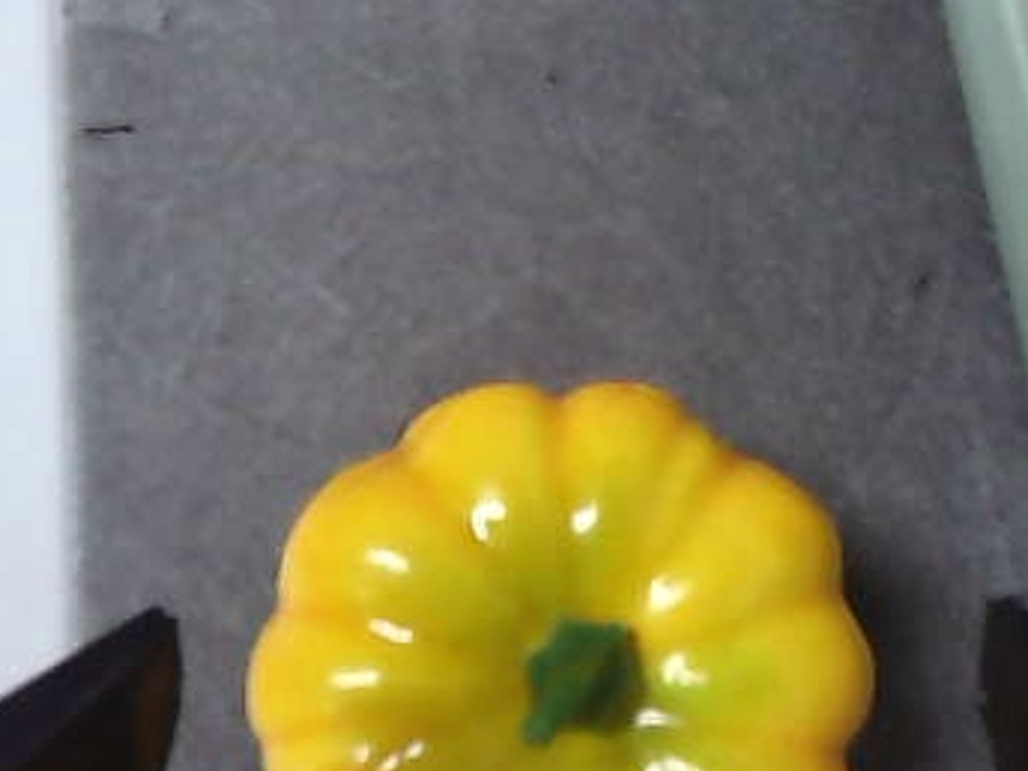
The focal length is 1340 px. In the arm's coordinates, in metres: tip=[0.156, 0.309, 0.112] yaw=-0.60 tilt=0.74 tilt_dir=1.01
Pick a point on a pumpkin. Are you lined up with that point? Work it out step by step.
Pumpkin: pixel (563, 700)
Spot straight below the gripper: (592, 688)
Gap right in the picture ≈ -0.002 m
Gap up in the picture ≈ -0.002 m
Picture right, in the arm's axes = (cos(yaw), sin(yaw)) = (cos(-0.60), sin(-0.60)) = (0.825, -0.565)
Picture up, in the arm's axes = (-sin(yaw), cos(yaw)) = (0.565, 0.825)
Move = gap right * picture right + gap up * picture up = -0.002 * (0.825, -0.565) + (-0.002) * (0.565, 0.825) = (-0.003, -0.001) m
Goal = tip + move = (0.156, 0.309) + (-0.003, -0.001) = (0.153, 0.308) m
Distance to move = sqrt((-0.003)^2 + (-0.001)^2) = 0.003 m
Lined up (within 0.02 m)? 0.003 < 0.02, so yes
